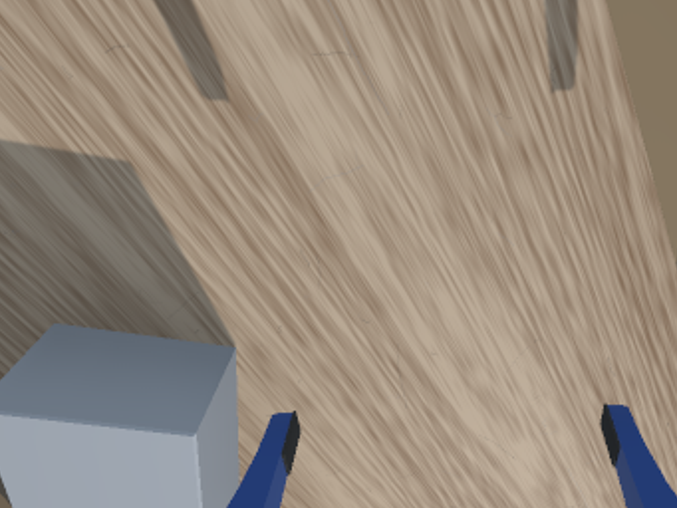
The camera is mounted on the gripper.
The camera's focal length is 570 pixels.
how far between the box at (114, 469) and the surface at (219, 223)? 8.1 cm
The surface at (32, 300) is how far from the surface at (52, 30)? 8.8 cm
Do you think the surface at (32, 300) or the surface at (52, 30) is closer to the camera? the surface at (52, 30)
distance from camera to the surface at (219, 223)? 18.7 cm
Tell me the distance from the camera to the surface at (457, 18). 14.8 cm
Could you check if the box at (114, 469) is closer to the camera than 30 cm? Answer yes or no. yes
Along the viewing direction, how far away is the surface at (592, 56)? 14.6 cm
